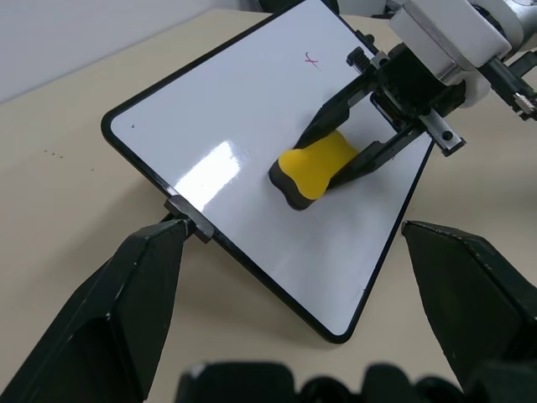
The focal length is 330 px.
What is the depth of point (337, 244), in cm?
22.8
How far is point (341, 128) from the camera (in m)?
0.269
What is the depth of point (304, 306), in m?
0.202
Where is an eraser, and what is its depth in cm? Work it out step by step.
Pixel: (314, 164)
Edge pixels: (299, 149), (328, 184)
Size in the image = √((328 − 299)² + (184 − 149)²) = 45 px
Actual size ≈ 3.1 cm
Distance = focal length × actual size / size in the image = 330 × 3.1 / 45 = 22.7 cm
